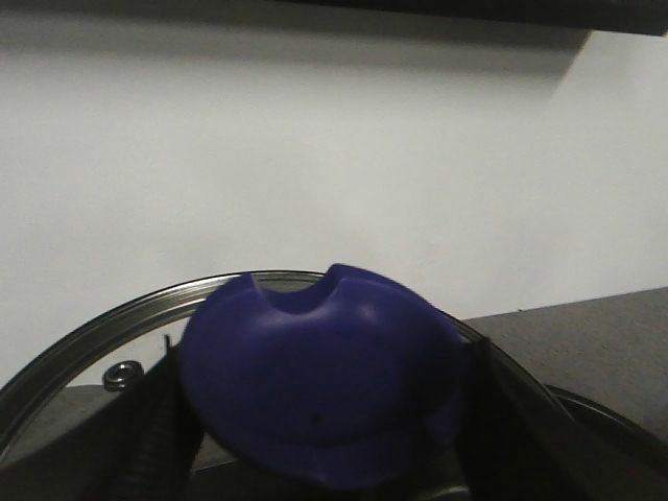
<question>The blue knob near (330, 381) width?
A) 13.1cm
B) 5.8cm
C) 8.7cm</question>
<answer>B) 5.8cm</answer>
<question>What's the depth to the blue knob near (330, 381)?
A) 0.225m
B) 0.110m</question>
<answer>B) 0.110m</answer>
